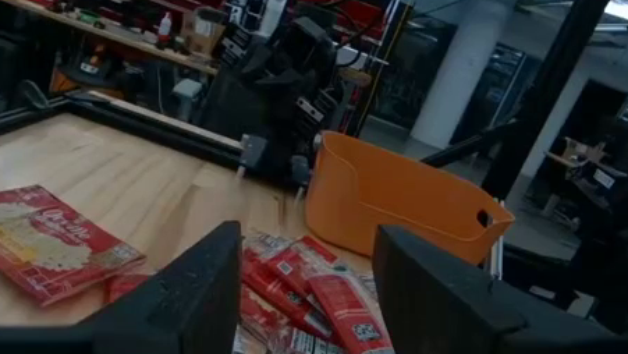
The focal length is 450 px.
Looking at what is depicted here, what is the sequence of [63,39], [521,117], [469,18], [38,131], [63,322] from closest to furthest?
1. [63,322]
2. [38,131]
3. [521,117]
4. [63,39]
5. [469,18]

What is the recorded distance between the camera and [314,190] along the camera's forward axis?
64.4cm

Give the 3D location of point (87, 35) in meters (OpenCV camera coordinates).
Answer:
(-1.482, -0.923, 2.790)

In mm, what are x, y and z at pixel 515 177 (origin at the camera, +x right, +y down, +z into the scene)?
(337, 1, 789)

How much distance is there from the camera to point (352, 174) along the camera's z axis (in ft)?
1.935

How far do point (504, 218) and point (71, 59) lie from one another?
293.6 centimetres

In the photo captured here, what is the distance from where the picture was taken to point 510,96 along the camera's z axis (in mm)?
5389

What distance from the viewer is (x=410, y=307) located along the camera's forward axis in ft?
0.292

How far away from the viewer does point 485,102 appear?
5430 mm

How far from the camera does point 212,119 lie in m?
2.246

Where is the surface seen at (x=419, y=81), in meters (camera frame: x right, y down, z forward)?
(1.217, -1.113, 5.358)

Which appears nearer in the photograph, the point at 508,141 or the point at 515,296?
the point at 515,296

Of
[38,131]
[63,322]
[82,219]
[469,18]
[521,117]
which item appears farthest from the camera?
[469,18]

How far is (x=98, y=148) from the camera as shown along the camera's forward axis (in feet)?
2.043

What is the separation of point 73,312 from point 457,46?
555.6 cm

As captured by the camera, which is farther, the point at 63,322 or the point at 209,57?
the point at 209,57

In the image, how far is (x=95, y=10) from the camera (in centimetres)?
318.3

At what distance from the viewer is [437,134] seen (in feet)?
17.874

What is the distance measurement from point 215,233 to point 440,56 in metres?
5.622

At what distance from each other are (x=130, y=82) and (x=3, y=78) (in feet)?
2.444

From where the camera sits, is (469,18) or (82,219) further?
(469,18)

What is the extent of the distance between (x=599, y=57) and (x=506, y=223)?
5.637 metres

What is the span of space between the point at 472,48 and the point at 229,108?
13.037ft
